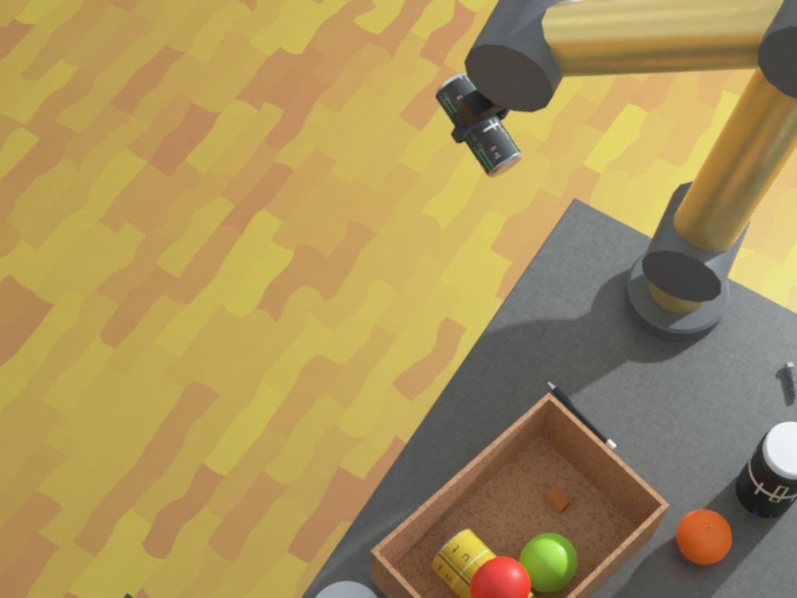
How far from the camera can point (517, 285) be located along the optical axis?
1.863 meters

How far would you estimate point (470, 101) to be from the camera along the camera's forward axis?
63.23 inches

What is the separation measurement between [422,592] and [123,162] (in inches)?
57.59

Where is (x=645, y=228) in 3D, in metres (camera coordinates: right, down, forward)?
(0.509, -0.145, 2.738)

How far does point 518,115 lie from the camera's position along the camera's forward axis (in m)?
2.872

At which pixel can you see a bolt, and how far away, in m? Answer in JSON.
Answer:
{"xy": [791, 378], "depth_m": 1.786}

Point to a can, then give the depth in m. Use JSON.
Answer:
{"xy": [486, 132], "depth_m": 1.695}

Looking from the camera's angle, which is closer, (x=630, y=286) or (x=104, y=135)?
(x=630, y=286)

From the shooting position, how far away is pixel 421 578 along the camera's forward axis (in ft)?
5.445

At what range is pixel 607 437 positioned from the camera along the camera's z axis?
174.6cm

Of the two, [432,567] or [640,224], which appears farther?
[640,224]

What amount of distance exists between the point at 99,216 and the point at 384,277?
606mm

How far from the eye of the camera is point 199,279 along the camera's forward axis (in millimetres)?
2676

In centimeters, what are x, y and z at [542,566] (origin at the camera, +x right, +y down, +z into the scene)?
(17.3, 32.2, 159.9)

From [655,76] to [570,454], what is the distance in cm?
143.8

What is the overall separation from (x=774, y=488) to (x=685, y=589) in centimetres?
17.2

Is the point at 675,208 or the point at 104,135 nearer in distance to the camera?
the point at 675,208

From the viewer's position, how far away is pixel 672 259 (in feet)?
5.479

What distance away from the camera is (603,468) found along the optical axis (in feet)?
5.430
